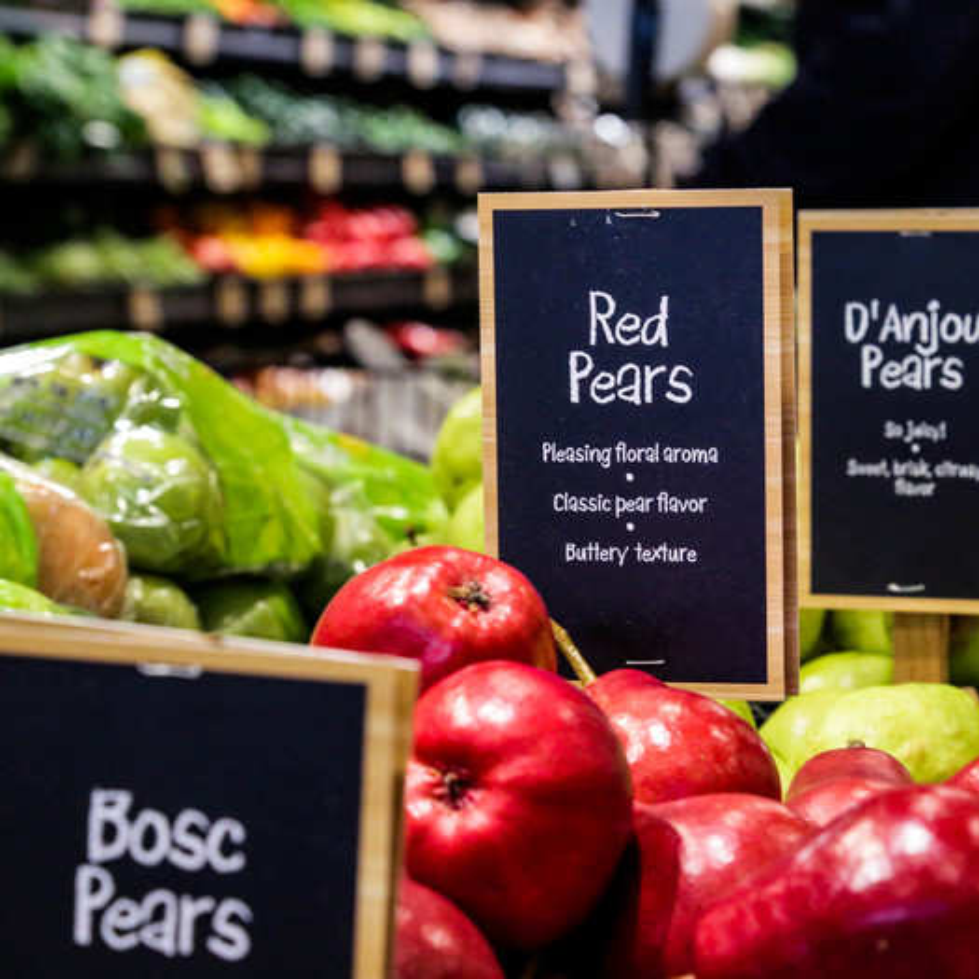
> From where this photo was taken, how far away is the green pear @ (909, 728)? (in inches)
35.2 in.
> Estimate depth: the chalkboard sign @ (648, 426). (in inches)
31.8 in.
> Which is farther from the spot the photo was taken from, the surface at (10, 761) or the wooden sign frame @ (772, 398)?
The wooden sign frame @ (772, 398).
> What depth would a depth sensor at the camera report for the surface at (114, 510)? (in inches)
37.6 in.
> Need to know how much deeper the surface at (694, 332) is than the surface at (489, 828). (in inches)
7.3 in.
